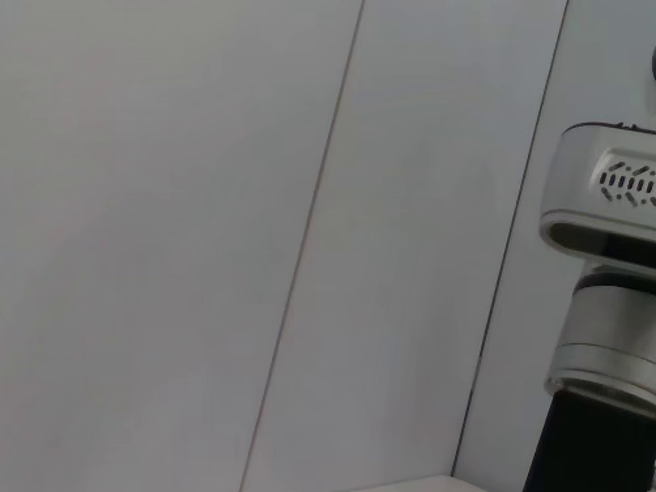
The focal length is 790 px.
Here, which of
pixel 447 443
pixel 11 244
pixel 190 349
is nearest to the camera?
pixel 11 244

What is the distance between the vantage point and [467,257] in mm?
916

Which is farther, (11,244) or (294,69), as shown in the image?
(294,69)

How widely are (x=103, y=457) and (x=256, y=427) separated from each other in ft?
0.51

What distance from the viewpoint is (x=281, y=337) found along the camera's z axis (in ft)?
2.23

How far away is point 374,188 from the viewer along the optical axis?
743 millimetres

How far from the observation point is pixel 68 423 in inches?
20.67

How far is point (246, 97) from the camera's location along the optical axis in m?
0.59

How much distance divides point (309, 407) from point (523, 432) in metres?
0.33

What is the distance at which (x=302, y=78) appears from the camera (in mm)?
631

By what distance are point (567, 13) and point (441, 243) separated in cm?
36.2

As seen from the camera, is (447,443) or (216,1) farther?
(447,443)

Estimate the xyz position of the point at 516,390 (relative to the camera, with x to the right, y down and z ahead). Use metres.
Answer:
(0.226, 0.174, 0.956)

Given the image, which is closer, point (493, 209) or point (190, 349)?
point (190, 349)

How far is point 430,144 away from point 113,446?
0.43 m

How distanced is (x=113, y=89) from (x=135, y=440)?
0.811ft

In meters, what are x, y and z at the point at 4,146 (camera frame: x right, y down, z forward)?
(-0.180, -0.056, 0.451)

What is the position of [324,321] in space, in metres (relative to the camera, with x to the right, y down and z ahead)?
(-0.003, 0.069, 0.724)

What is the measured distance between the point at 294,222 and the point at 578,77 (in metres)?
0.49

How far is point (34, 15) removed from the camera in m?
0.45

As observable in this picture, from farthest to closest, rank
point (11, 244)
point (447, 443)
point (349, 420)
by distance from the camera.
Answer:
point (447, 443) > point (349, 420) > point (11, 244)

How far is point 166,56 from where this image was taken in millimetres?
524

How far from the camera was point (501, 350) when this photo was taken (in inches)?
38.32
